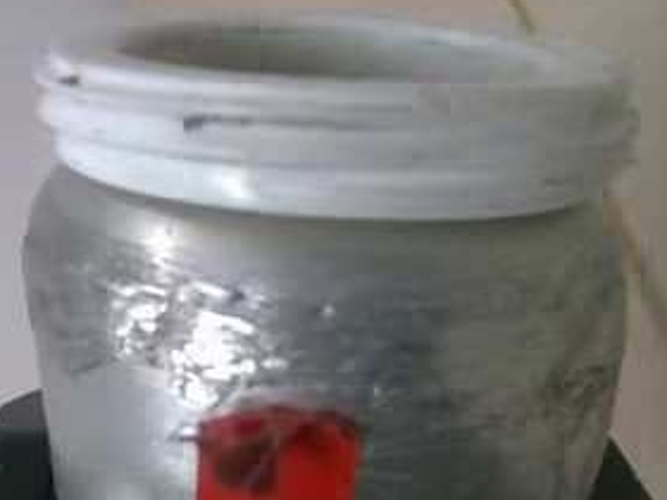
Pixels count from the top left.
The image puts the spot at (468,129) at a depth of 0.06m.
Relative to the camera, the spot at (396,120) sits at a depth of 0.05m.
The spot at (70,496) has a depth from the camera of 0.06m.
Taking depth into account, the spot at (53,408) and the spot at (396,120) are 0.03m apart.
